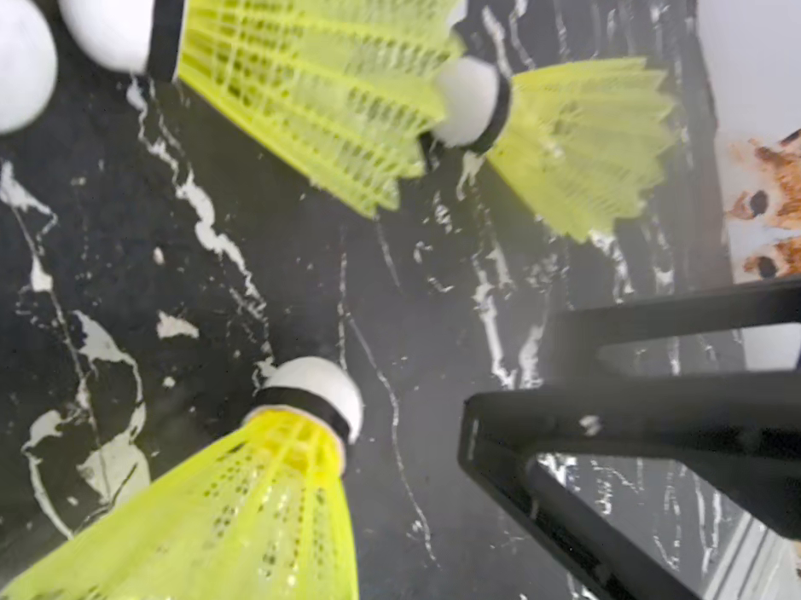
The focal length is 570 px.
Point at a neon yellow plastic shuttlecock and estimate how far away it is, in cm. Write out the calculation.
Position in the image: (303, 28)
Endpoints: (108, 67), (439, 71)
Span in pixels = sqrt((439 - 108)**2 + (71 - 67)**2) = 331 px
True span ~ 7.0 cm
Depth = focal length * true span / span in pixels = 570 * 7.0 / 331 = 12.1 cm
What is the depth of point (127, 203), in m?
0.133
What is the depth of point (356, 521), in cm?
17.7
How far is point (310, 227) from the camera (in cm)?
16.7
